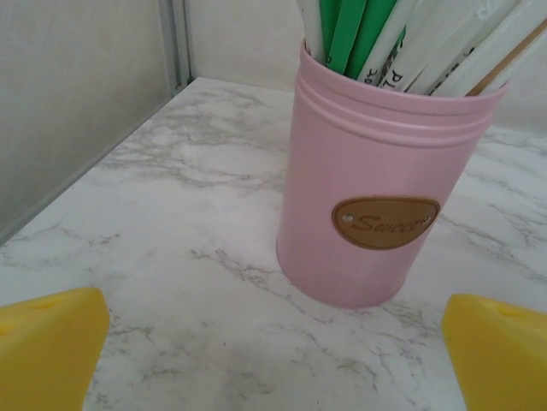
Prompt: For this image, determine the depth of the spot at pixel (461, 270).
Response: It's 0.267 metres away.

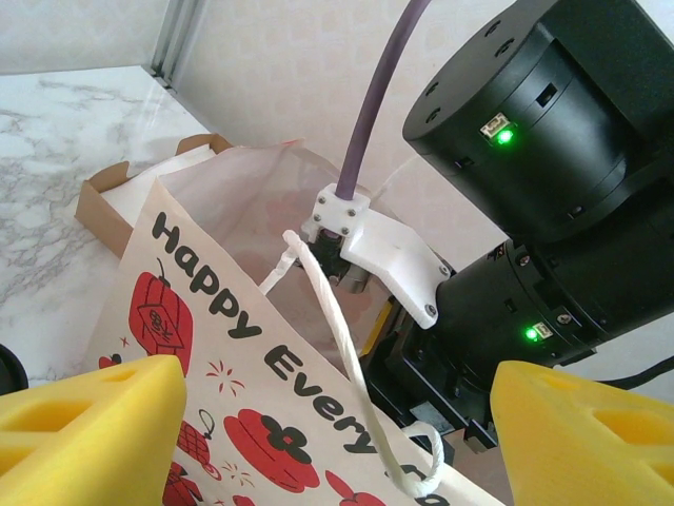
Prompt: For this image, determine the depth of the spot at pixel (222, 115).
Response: It's 0.718 metres away.

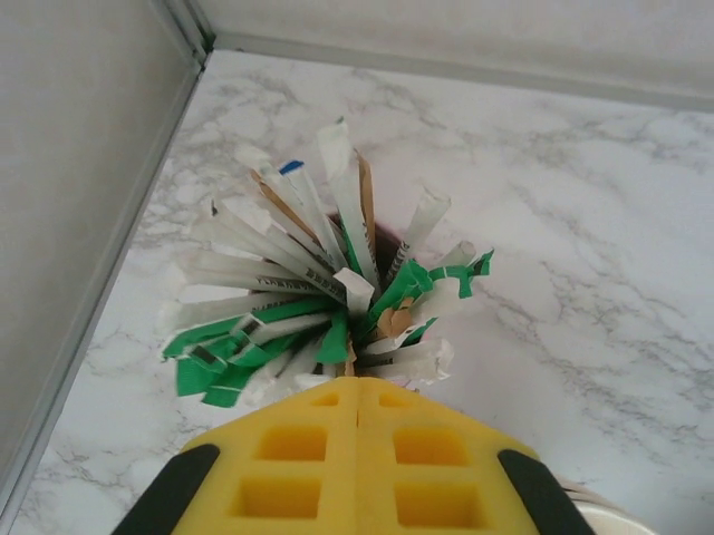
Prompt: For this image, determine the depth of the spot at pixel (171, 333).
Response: It's 0.182 metres away.

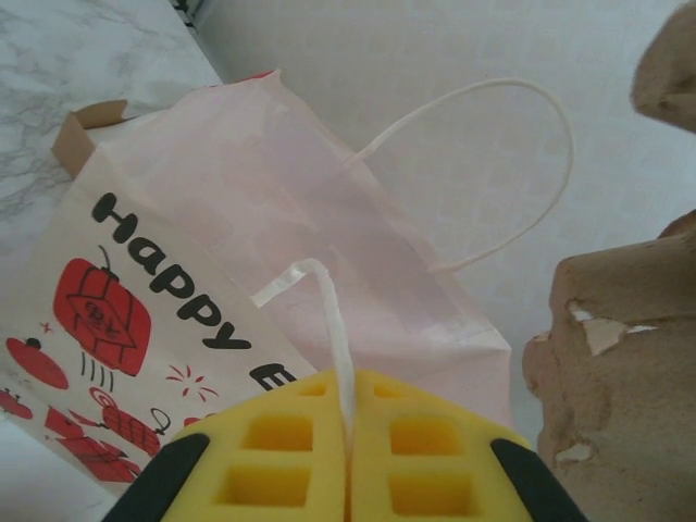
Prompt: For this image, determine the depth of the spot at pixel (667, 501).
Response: It's 0.113 metres away.

